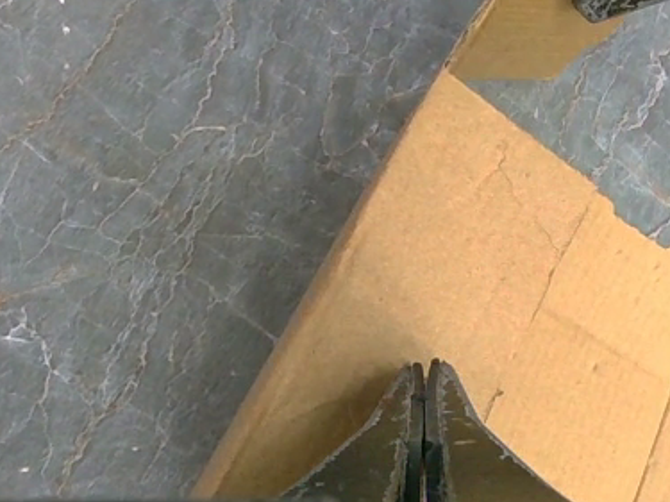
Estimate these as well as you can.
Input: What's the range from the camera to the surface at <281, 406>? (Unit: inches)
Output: 5.7 inches
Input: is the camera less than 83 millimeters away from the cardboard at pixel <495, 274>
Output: No
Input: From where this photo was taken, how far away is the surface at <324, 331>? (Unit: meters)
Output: 0.149 meters
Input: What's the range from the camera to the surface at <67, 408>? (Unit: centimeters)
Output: 21.4 centimeters
